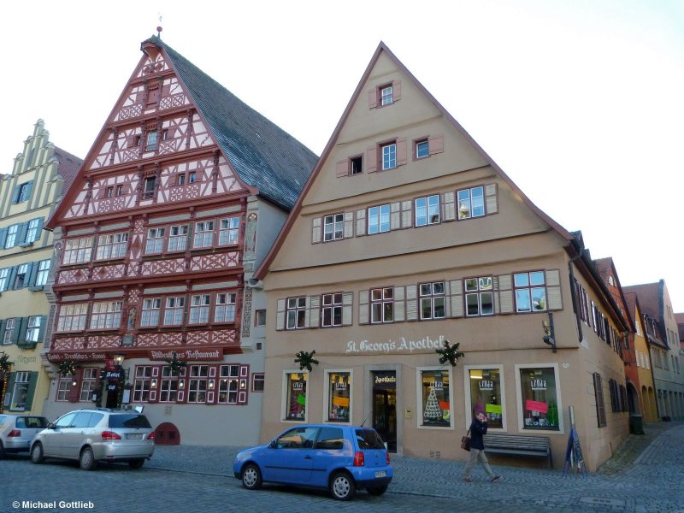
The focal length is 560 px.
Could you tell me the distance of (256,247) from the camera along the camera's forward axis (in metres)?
24.1

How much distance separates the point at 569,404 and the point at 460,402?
3339 mm

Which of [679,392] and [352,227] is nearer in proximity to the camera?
[352,227]

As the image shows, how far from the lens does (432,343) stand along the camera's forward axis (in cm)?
1898

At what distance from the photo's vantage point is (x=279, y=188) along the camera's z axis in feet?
90.1

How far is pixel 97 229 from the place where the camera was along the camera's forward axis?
28.4 m

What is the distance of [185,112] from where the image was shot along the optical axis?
90.3ft

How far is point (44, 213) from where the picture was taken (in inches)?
1264

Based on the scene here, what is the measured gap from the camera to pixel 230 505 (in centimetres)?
1003

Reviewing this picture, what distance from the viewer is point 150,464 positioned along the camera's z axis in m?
16.9

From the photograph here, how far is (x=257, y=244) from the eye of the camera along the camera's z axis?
79.4ft

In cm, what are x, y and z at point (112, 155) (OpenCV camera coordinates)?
(-1181, -521, 2905)

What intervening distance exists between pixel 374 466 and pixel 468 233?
385 inches

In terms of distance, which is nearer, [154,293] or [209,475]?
[209,475]

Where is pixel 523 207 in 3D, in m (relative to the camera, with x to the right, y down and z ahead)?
(5.85, -1.58, 18.17)

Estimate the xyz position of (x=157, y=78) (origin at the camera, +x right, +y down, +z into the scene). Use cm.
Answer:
(-942, -911, 2888)

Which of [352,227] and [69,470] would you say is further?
[352,227]

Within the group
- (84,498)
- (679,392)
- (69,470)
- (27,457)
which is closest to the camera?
(84,498)

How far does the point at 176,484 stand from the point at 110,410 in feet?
12.9

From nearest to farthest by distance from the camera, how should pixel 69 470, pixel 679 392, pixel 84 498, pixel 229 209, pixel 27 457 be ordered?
pixel 84 498 → pixel 69 470 → pixel 27 457 → pixel 229 209 → pixel 679 392

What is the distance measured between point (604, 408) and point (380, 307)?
28.4 ft

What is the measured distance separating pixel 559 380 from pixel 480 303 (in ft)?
11.2

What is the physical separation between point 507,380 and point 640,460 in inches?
235
